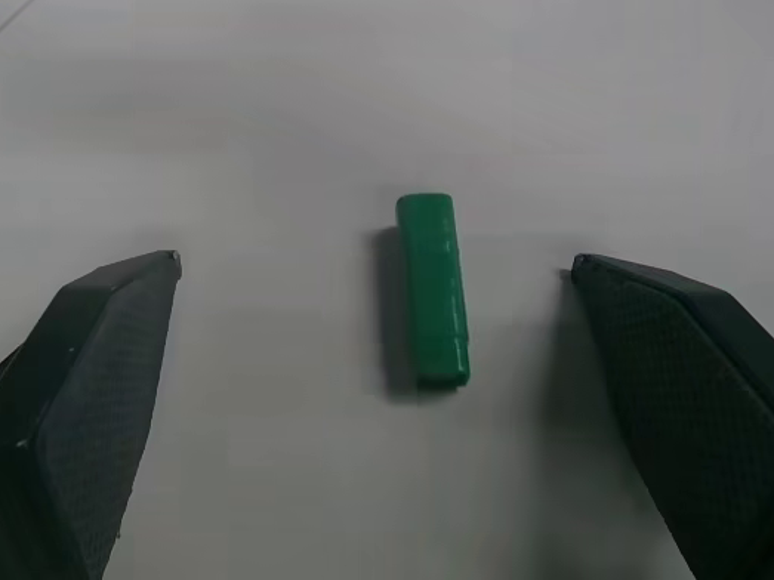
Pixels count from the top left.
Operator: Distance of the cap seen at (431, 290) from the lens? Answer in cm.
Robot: 9.2
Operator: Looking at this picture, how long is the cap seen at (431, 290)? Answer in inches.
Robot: 1.2
